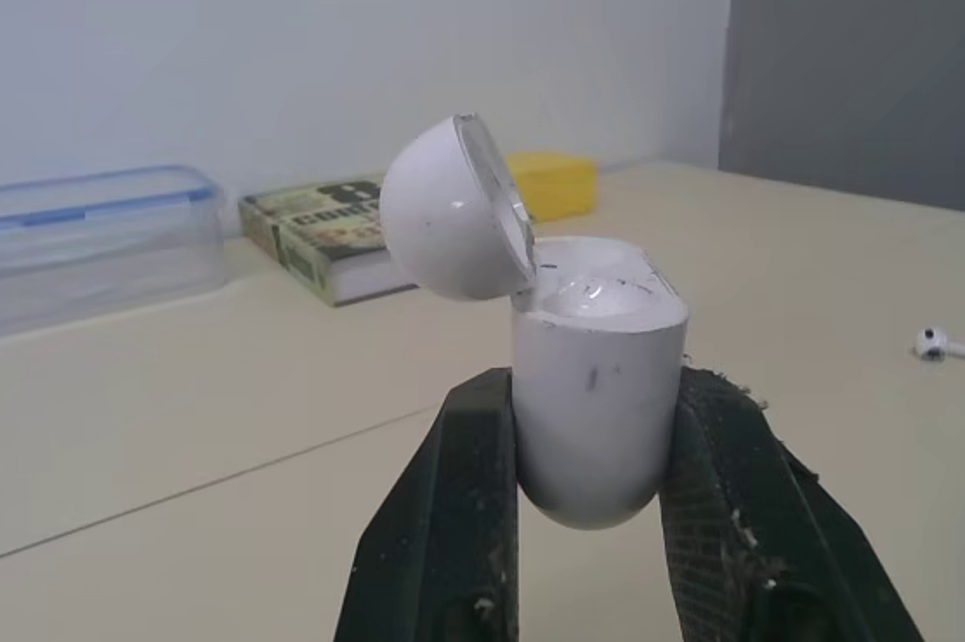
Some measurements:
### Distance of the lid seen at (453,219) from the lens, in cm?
7 centimetres

